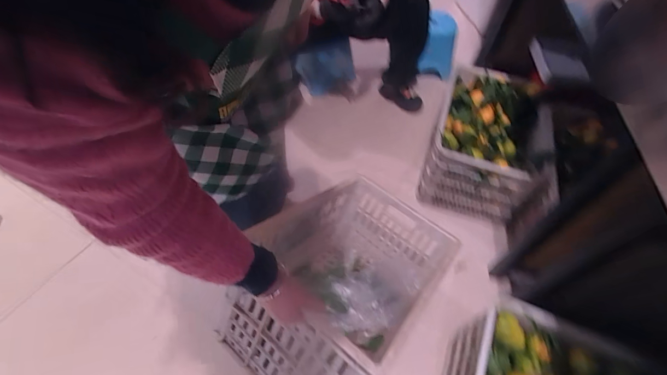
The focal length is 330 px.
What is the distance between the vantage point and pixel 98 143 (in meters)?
0.23

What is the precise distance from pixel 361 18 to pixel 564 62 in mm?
886

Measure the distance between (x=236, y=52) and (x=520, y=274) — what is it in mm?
1067

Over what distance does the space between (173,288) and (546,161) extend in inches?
48.39

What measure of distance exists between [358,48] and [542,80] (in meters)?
0.80

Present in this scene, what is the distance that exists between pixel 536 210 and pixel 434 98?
0.73 m

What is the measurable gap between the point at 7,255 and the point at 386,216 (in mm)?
1260

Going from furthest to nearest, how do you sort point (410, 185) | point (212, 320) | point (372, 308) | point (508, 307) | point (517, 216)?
point (410, 185) → point (517, 216) → point (212, 320) → point (372, 308) → point (508, 307)

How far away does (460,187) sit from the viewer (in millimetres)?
1133

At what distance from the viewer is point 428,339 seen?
0.98 metres

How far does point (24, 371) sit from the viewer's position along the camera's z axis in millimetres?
907

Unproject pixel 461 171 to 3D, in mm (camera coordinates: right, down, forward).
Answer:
(421, -53, 1086)

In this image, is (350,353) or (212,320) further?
(212,320)

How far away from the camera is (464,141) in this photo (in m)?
1.12

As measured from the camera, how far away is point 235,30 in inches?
9.85

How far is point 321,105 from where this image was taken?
156.0cm

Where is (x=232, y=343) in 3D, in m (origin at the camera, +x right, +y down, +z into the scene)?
(-0.224, 0.343, 0.729)

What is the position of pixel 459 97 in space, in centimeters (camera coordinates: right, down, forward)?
(47.1, -33.8, 123.7)

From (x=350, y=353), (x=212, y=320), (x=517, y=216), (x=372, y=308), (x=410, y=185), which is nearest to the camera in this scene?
(x=350, y=353)

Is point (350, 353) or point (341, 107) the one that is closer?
point (350, 353)

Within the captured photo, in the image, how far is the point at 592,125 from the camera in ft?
3.71

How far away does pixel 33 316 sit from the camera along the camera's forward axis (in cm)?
99.5

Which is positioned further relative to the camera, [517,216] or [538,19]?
[538,19]
